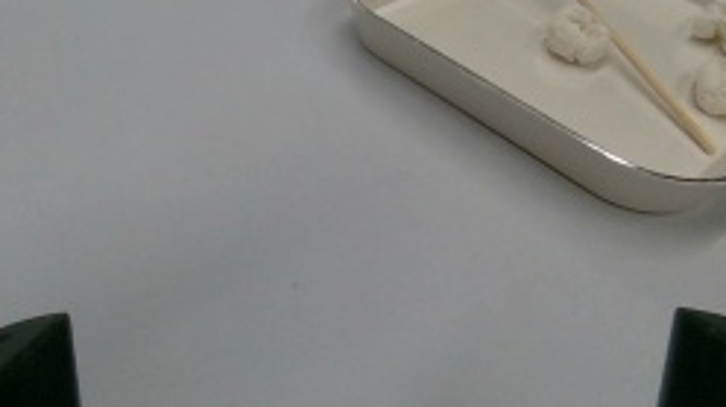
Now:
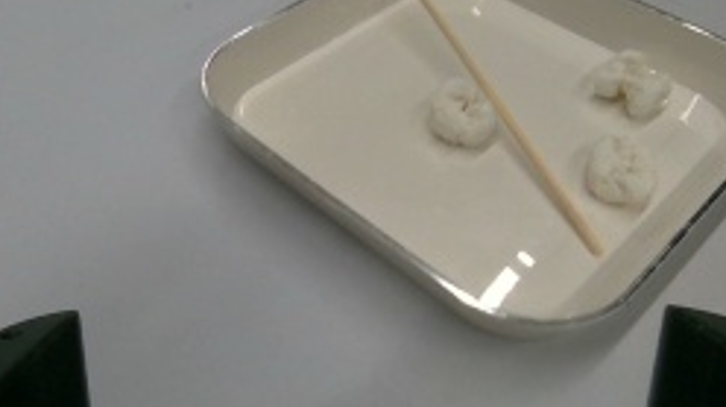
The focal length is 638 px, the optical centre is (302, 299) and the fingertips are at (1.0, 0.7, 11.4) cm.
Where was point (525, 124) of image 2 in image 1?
[635, 48]
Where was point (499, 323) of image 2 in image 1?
[626, 175]
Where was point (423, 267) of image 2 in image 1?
[564, 132]
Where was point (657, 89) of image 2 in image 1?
out of view
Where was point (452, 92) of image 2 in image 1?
[570, 15]
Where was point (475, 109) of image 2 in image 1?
[593, 29]
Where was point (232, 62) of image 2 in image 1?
out of view
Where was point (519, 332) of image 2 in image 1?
[644, 190]
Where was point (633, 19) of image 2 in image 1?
out of view
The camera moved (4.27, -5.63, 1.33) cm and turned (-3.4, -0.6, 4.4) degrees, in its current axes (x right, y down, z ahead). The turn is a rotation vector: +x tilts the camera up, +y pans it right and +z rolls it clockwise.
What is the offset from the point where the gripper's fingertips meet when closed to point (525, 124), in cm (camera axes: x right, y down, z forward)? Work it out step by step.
In image 1: (635, 48)
Lens distortion: small
Corrected for the turn = (635, 48) rotated by (3.4, 0.6, -4.4) degrees = (630, -25)
Disparity in y = -25 - 124 = -149 px
Pixels from centre = -25 - 299 = -324 px
Depth = (focal length · move down - pixels from centre · move ahead) / disparity = (638 · (-5.63) - (-324) · 1.33) / (-149) = (-3591.94 - (-430.92)) / (-149) = -3161.02 / (-149) = 21.2 cm
Right of the camera = (x - centre x) · depth / focal length = (525 - 302) · 21.2 / 638 = 7.4 cm
Down from the camera = (y - centre y) · depth / focal length = (124 - 299) · 21.2 / 638 = -5.8 cm
Offset = (right, down, depth) - fingertips = (7.4, -5.8, 21.2) - (1.0, 0.7, 11.4) = (6.4, -6.5, 9.8) cm
Would closing now pinch that exact spot? no
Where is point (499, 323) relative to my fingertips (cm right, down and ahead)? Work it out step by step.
In image 1: (626, 175)
Lens distortion: small
Corrected for the turn = (626, 175) rotated by (3.4, 0.6, -4.4) degrees = (627, 109)
Disparity in y = 109 - 323 = -214 px
Pixels from centre = 109 - 299 = -190 px
Depth = (focal length · move down - pixels from centre · move ahead) / disparity = (638 · (-5.63) - (-190) · 1.33) / (-214) = (-3591.94 - (-252.7)) / (-214) = -3339.24 / (-214) = 15.6 cm
Right of the camera = (x - centre x) · depth / focal length = (499 - 302) · 15.6 / 638 = 4.8 cm
Down from the camera = (y - centre y) · depth / focal length = (323 - 299) · 15.6 / 638 = 0.6 cm
Offset = (right, down, depth) - fingertips = (4.8, 0.6, 15.6) - (1.0, 0.7, 11.4) = (3.8, -0.1, 4.2) cm
Would closing now pinch that exact spot? no
